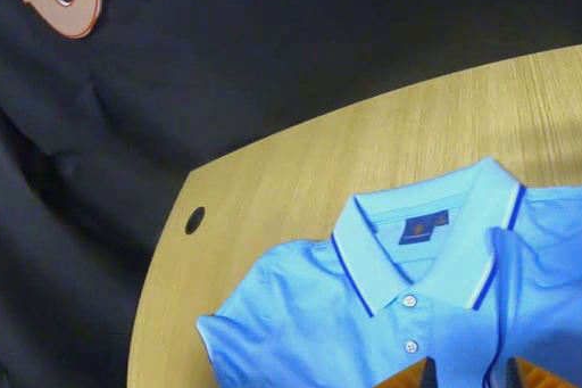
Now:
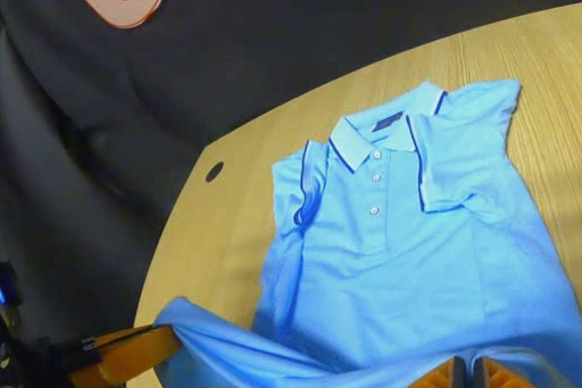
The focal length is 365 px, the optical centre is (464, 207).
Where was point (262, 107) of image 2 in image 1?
[250, 135]
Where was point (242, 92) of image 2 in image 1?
[222, 117]
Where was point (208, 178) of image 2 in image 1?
[188, 228]
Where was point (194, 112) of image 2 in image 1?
[169, 136]
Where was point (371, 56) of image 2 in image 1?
[396, 77]
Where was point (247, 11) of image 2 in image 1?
[207, 14]
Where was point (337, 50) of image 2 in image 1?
[345, 68]
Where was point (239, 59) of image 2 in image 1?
[209, 78]
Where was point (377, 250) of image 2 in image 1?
out of view
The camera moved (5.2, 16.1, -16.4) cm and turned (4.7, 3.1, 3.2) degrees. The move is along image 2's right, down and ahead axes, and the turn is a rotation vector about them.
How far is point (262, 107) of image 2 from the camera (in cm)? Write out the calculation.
In image 1: (250, 135)
Lens distortion: too large to triangulate
Depth ≈ 62.5 cm
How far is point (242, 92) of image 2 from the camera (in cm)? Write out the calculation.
In image 1: (222, 117)
Lens distortion: too large to triangulate
Depth ≈ 57.8 cm
